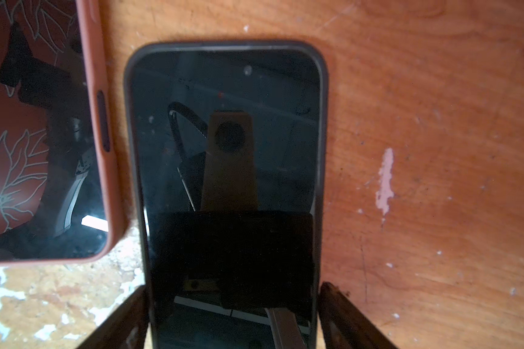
**which direction should the robot hand go, and how much, to face the dark phone case near (225, 142) straight on
Use centimeters. Count left and down as positive.**
(0.3, -6.2)

**Camera-to-dark phone case near (225, 142) range? Use centimeters.**
8.3

